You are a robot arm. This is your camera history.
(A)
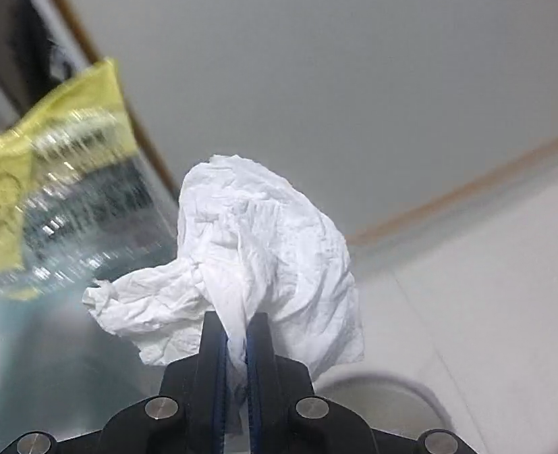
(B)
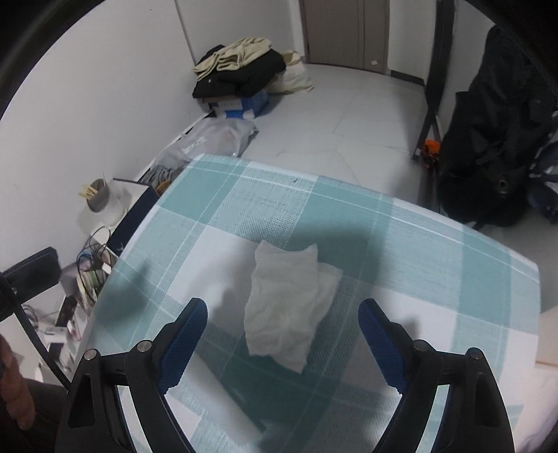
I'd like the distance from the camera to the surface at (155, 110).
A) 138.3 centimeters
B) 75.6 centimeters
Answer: B)
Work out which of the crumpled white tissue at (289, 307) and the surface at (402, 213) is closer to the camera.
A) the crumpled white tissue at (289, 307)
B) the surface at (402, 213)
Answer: A)
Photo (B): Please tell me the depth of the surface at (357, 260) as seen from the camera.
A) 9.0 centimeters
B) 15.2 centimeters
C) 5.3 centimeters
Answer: B)
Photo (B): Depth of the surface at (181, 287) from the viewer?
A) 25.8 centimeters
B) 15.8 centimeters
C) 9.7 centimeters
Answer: B)
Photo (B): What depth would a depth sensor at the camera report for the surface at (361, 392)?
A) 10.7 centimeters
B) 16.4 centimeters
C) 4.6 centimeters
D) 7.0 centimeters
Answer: A)
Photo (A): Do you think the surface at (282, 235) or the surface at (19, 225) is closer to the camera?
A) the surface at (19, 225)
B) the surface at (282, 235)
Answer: B)
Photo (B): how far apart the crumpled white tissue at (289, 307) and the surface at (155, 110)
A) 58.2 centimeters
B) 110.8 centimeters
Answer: B)
